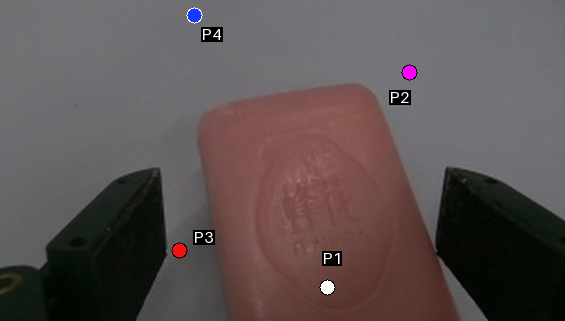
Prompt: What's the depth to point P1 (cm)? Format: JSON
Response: {"value_cm": 8.9}

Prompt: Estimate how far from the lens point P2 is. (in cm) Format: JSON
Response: {"value_cm": 15.1}

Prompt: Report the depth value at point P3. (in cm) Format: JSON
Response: {"value_cm": 11.7}

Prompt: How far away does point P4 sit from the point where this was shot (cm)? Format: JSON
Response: {"value_cm": 15.5}

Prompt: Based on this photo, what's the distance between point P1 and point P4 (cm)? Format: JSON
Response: {"value_cm": 11.7}

